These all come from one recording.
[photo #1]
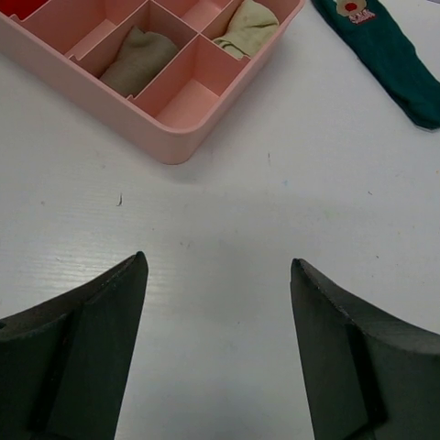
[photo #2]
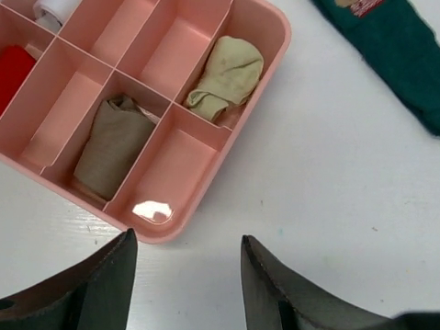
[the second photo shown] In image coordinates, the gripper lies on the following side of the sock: left.
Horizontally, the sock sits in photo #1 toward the left.
